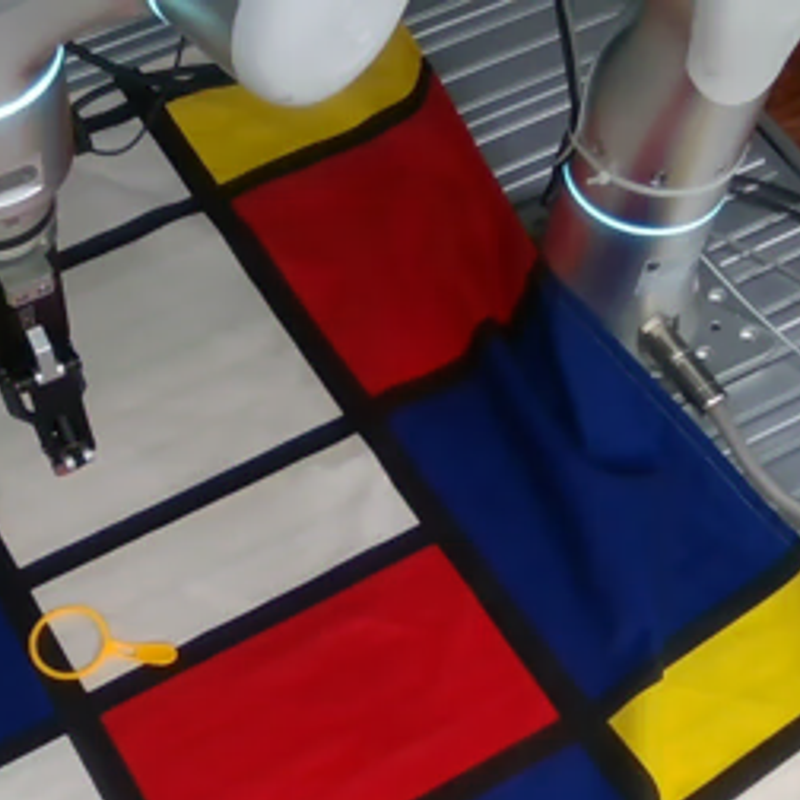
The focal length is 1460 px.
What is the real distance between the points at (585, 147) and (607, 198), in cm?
4.0
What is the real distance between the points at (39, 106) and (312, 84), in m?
0.14
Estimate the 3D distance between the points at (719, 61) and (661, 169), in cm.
10.7
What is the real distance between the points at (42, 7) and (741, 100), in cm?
52.5
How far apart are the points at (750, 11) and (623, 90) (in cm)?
12.3
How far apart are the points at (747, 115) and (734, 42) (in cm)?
9.7
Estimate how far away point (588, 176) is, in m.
1.07
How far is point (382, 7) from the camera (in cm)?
64.0
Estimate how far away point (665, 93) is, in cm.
97.0
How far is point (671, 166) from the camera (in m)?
1.02
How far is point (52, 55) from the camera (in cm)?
68.6
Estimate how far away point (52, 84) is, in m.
0.72
